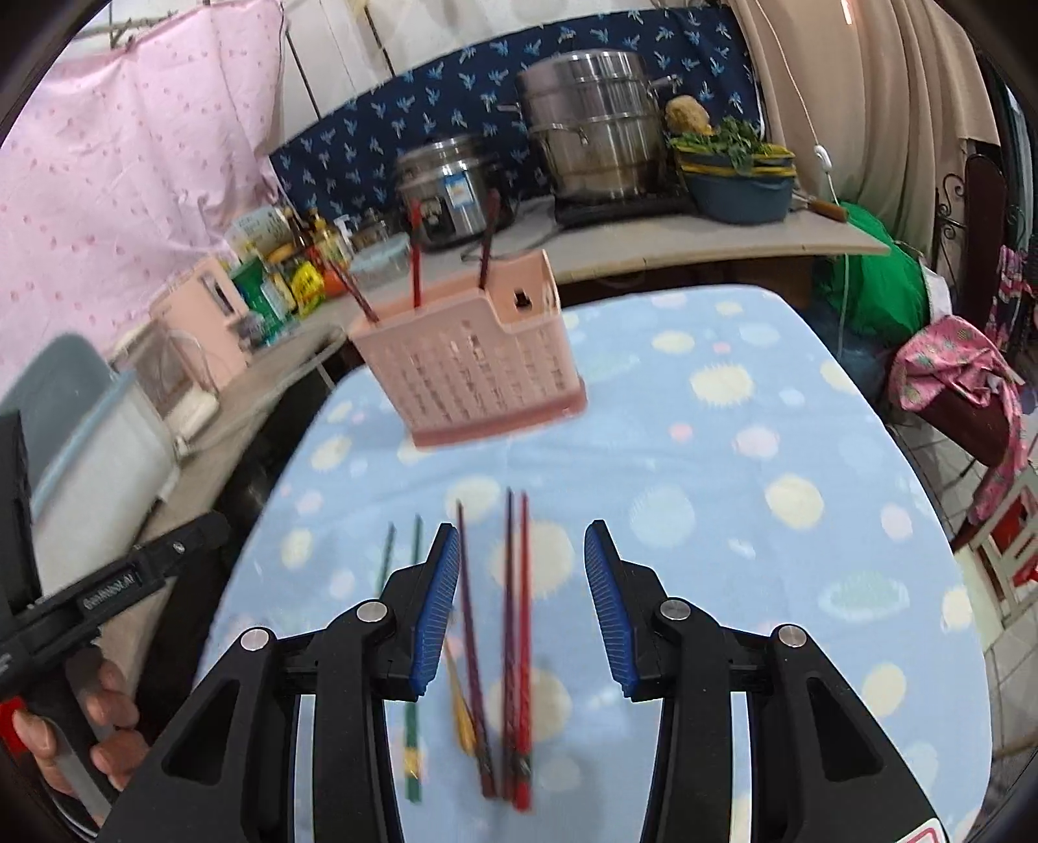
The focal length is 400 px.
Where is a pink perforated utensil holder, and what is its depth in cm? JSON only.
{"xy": [473, 364], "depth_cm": 34.2}
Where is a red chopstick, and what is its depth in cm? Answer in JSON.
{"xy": [524, 733], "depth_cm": 19.2}
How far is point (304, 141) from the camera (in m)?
0.849
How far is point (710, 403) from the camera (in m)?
0.336
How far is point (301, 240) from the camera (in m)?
0.939
